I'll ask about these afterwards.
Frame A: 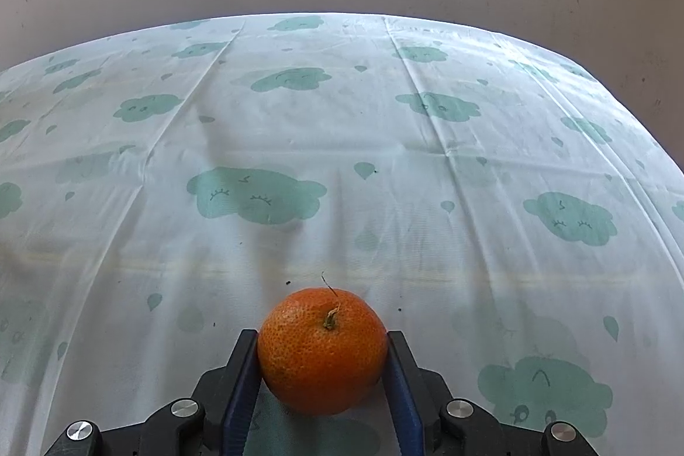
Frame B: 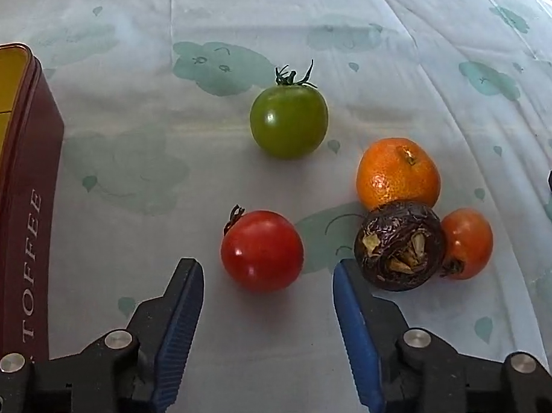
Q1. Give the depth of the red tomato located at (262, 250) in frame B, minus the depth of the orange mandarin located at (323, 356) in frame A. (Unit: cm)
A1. 3.5cm.

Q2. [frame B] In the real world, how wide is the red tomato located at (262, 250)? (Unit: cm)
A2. 3.1cm.

